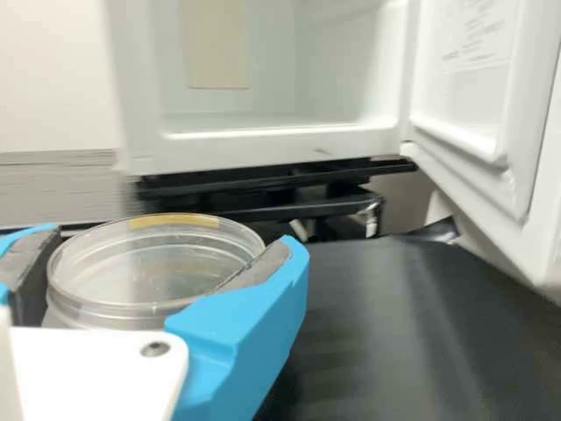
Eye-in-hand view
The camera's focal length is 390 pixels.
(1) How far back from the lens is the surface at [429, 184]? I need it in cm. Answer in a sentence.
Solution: The estimated depth of the surface at [429, 184] from the camera is 44.4 cm.
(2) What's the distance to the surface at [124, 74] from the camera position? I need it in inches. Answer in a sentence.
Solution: The estimated depth of the surface at [124, 74] from the camera is 13.1 in.
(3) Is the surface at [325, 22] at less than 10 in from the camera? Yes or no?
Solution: no
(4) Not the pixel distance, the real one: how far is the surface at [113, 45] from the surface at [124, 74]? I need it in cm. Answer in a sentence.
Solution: The real-world distance between the surface at [113, 45] and the surface at [124, 74] is approximately 2.4 cm.
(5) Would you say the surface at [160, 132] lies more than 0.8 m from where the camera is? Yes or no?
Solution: no
